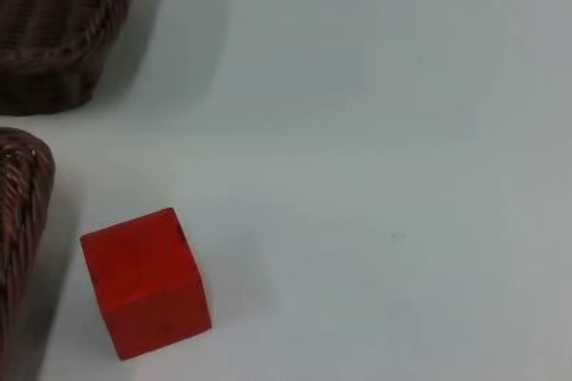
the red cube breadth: 4.9 cm
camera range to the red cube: 41.1 cm
